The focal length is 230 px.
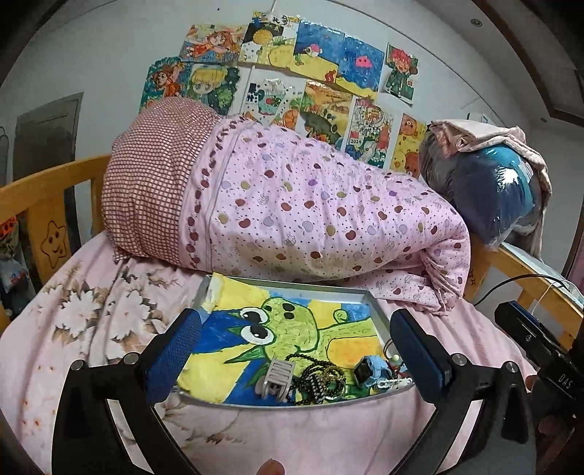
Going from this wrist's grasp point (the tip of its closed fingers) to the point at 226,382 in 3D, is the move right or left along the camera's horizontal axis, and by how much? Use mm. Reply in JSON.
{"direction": "left", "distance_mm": 89}

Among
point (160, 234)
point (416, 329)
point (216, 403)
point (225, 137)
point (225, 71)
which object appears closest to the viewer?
point (416, 329)

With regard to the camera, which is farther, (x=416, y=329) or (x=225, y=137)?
(x=225, y=137)

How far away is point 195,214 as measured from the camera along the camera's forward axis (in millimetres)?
369

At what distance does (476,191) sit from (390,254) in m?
0.343

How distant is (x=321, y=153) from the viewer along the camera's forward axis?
0.499 m

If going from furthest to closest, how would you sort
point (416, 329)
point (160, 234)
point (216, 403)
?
point (160, 234)
point (216, 403)
point (416, 329)

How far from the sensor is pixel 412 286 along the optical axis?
48.6 centimetres

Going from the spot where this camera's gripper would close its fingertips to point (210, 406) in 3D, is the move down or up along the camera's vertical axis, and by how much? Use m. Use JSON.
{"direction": "down", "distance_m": 0.155}

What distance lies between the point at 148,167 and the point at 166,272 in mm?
222

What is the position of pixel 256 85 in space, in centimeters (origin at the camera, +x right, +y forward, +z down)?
(-17.3, 84.6, -75.2)

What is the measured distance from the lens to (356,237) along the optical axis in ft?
1.294

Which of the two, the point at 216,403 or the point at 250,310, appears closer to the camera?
the point at 216,403

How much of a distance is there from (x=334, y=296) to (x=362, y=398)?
0.802 ft

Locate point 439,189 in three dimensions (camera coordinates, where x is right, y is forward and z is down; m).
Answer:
(0.506, 0.642, -0.196)

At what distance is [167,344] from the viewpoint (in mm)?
75

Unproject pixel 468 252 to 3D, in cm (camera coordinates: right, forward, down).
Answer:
(43.1, 43.1, 1.5)

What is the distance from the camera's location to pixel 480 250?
48.4 centimetres

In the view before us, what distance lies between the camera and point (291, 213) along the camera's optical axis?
38.8cm

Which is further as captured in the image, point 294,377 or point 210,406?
point 294,377

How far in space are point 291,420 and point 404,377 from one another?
0.179 metres

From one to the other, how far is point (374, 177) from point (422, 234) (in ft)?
0.592

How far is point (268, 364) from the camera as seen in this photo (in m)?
0.295

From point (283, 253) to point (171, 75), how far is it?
1053 millimetres

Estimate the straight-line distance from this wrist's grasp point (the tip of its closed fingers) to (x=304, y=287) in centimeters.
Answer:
31.9

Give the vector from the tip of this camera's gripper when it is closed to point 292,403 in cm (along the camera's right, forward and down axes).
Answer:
(-0.1, 10.9, 16.8)

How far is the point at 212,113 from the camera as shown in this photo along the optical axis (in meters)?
0.494
